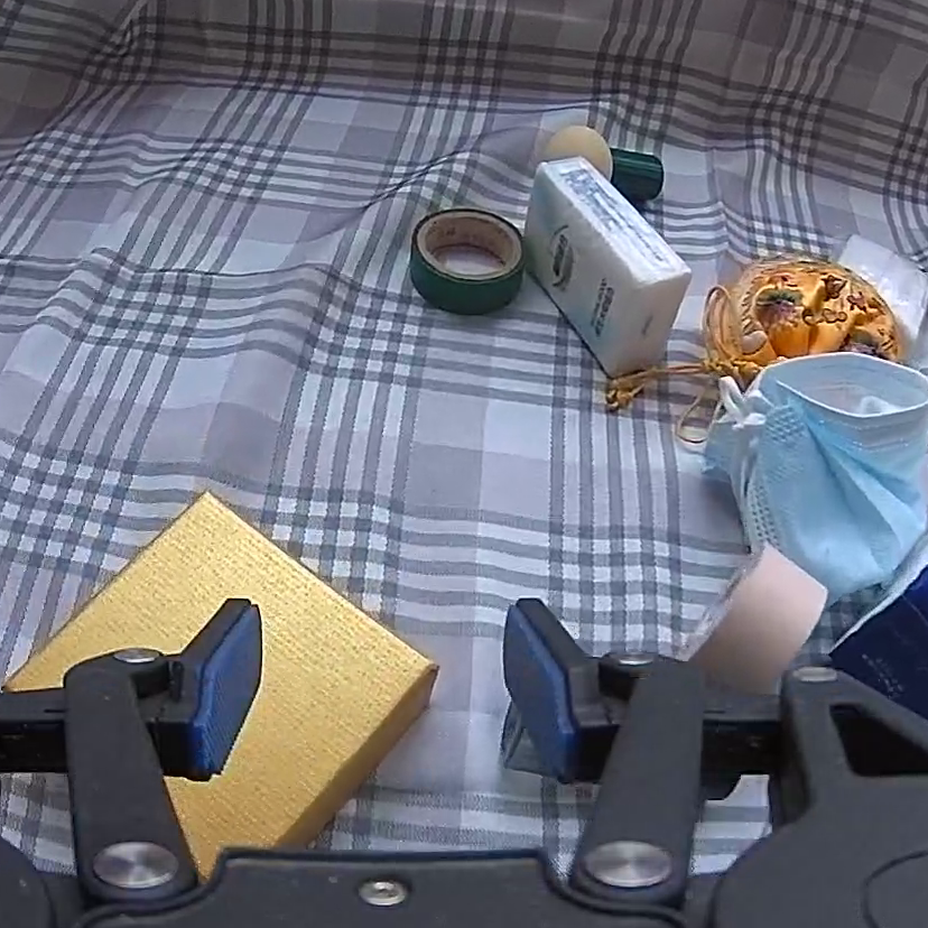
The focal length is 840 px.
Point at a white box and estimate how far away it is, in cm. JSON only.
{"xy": [604, 267], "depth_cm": 29.6}
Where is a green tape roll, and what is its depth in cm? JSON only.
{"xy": [467, 257], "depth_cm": 35.5}
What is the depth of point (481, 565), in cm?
26.9
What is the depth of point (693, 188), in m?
0.398
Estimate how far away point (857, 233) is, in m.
0.394
